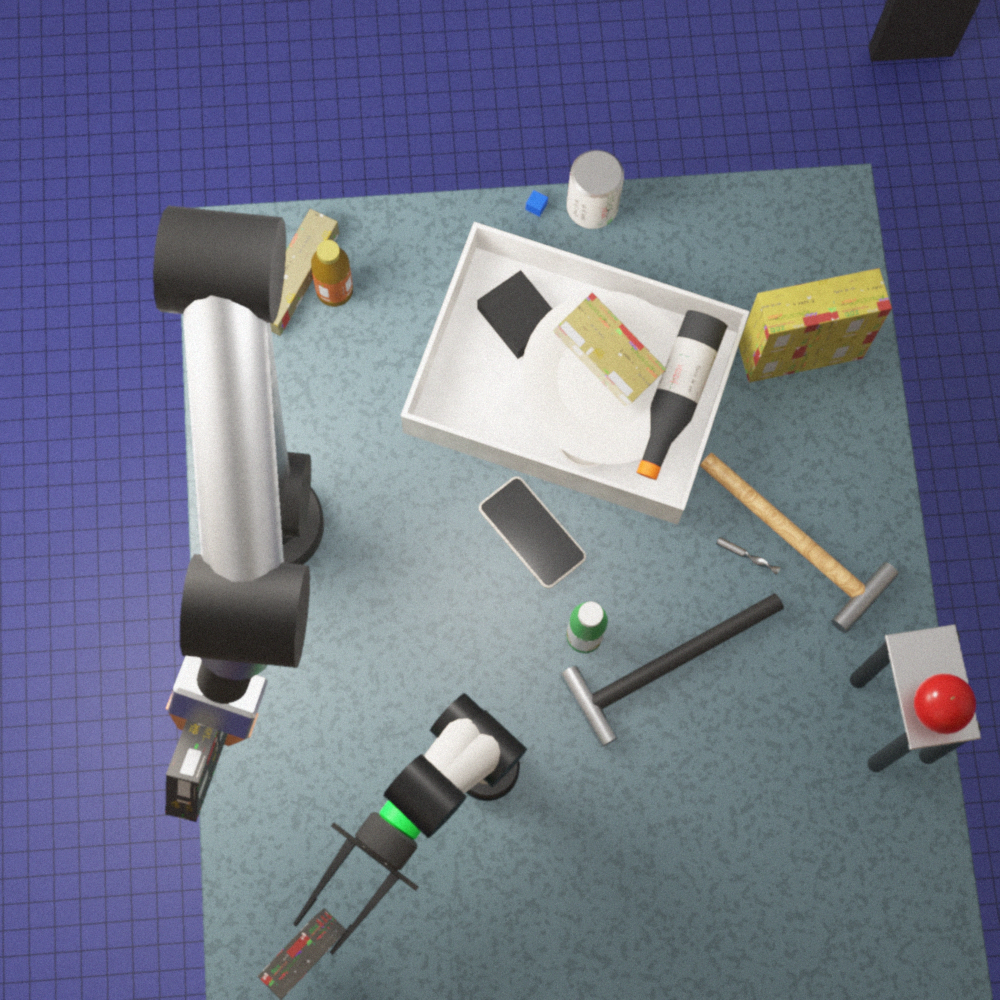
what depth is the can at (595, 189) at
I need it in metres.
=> 2.63
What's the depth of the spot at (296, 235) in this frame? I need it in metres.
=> 2.68
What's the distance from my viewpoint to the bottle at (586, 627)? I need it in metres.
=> 2.46
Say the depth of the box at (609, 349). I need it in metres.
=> 2.53
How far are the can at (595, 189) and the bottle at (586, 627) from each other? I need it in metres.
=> 0.62
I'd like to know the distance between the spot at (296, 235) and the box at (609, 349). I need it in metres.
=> 0.49
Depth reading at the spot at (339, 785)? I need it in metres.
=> 2.51
